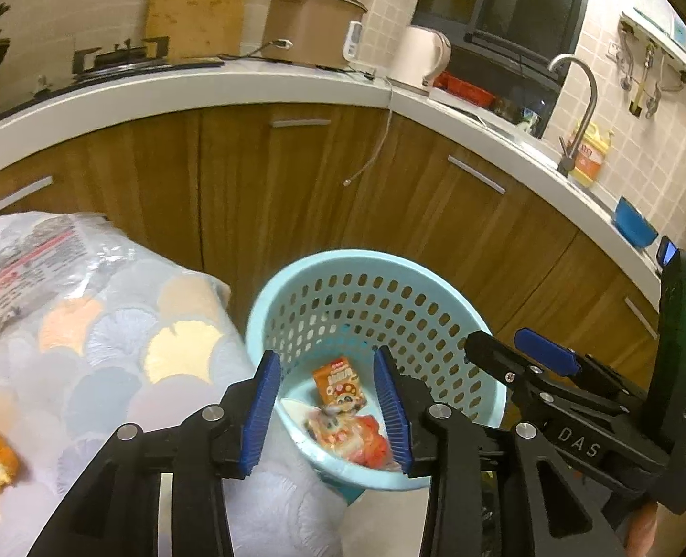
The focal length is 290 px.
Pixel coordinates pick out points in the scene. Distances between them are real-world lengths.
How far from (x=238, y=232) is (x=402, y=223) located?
0.405 meters

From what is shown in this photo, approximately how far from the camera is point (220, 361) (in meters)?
0.162

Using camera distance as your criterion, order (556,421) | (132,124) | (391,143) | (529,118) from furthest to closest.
(529,118)
(391,143)
(132,124)
(556,421)

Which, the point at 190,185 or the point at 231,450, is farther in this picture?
the point at 190,185

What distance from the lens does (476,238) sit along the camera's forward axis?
1.996ft

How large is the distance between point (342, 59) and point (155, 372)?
31.68 inches

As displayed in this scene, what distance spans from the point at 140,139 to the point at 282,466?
40.2 cm

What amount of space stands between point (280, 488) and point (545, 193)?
23.78 inches

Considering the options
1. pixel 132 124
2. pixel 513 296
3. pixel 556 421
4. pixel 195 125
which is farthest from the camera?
pixel 513 296

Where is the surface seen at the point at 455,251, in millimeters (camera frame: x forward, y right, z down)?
(659, 266, -63)

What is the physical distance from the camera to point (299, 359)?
42.3 centimetres

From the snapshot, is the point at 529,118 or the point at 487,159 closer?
the point at 487,159

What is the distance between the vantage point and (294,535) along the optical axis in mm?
104

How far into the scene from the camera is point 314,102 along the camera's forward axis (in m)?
0.473

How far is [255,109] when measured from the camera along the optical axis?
398 mm

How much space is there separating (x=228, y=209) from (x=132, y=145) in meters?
0.233

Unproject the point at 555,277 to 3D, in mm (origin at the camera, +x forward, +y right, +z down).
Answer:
(506, 452, -4)

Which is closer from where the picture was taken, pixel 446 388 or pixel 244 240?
pixel 446 388

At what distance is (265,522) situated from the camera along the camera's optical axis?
10.4 cm

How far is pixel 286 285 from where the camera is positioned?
0.957 ft

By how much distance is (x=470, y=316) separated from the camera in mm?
329

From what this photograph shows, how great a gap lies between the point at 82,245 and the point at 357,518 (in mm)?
625

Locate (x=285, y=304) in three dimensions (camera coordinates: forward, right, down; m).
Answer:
(0.303, -0.060, 0.027)
